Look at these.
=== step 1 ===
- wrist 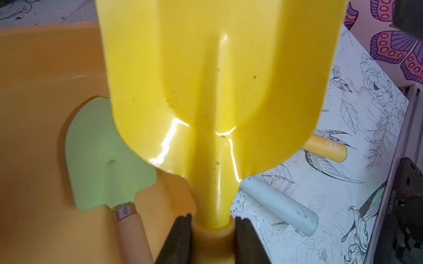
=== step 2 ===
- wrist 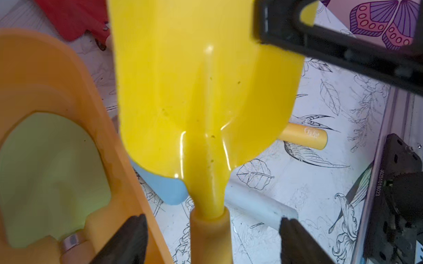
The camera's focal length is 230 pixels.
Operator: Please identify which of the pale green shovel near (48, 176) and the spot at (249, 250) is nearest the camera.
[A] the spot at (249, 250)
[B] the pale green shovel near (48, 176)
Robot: B
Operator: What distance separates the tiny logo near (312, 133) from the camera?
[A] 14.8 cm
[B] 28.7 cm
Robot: B
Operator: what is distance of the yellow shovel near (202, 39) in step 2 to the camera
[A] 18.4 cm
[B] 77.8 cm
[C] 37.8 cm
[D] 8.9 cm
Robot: D
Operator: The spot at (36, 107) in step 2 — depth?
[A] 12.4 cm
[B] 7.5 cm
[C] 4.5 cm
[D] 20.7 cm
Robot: D
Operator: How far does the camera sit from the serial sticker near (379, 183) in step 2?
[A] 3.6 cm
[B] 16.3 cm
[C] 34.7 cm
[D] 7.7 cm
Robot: C
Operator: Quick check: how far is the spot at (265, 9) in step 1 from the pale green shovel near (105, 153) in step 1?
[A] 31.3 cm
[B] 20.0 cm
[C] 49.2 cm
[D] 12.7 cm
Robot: B
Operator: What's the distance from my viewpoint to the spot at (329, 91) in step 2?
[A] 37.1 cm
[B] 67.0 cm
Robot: A
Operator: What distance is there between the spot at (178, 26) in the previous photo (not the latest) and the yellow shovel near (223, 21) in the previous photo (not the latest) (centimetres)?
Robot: 1.4 cm.
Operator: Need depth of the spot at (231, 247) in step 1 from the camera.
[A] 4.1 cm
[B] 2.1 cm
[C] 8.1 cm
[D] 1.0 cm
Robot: C
